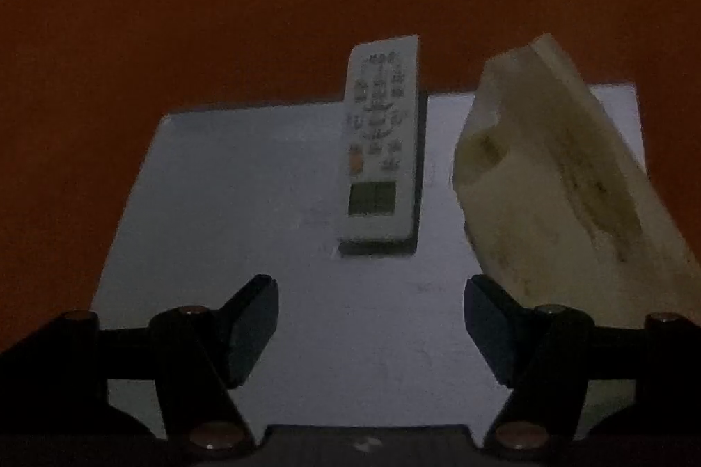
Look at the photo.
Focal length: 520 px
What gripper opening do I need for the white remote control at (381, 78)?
I'd estimate 4.5 centimeters.

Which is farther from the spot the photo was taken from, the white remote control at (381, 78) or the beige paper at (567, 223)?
I think the white remote control.

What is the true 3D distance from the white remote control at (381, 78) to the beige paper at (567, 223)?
About 14.5 centimeters, straight-line.

